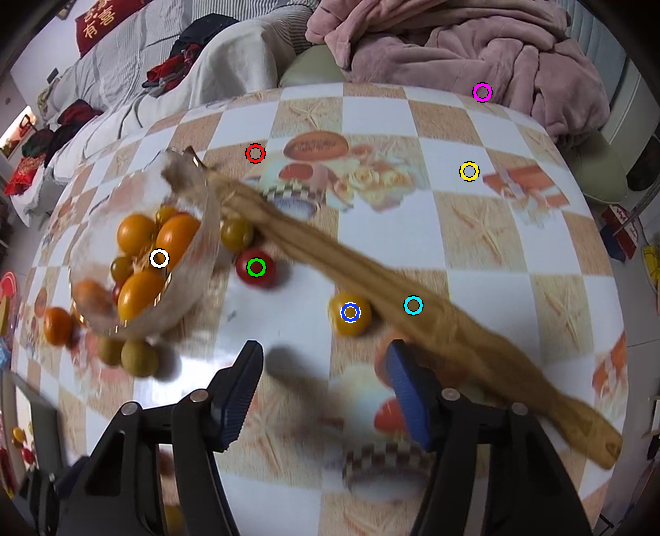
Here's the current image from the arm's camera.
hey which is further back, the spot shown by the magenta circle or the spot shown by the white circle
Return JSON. {"estimate": "spot shown by the magenta circle"}
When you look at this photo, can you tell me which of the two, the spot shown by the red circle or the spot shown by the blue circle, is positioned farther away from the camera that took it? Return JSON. {"estimate": "spot shown by the red circle"}
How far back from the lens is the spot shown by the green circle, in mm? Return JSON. {"estimate_mm": 134}
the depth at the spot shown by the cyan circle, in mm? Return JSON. {"estimate_mm": 123}
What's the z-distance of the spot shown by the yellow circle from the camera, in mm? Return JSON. {"estimate_mm": 166}
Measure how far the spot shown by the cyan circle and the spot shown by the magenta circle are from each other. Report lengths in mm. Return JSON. {"estimate_mm": 391}
